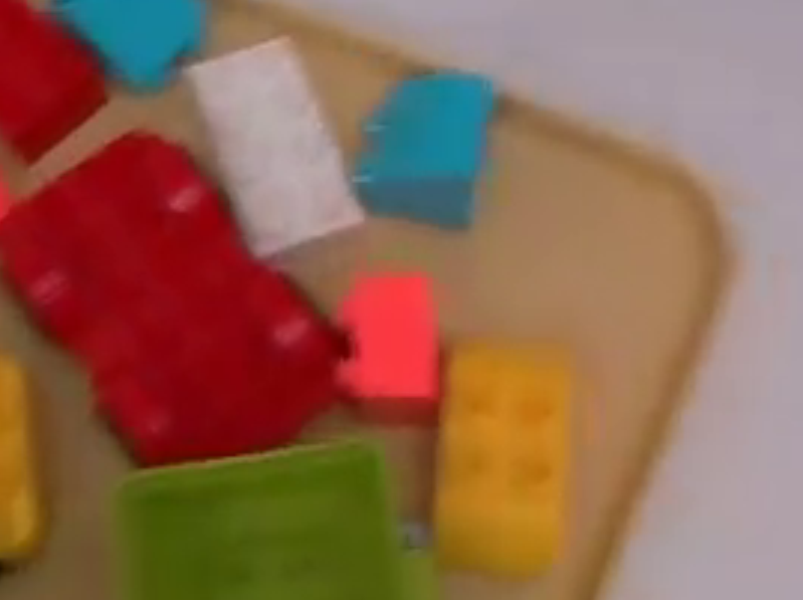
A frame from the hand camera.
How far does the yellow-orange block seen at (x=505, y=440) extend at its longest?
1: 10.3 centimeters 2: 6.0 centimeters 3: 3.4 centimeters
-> 2: 6.0 centimeters
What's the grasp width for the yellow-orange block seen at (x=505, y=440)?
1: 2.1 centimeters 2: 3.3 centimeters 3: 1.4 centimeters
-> 2: 3.3 centimeters
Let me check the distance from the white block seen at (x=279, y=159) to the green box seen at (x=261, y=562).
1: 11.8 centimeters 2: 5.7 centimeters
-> 1: 11.8 centimeters
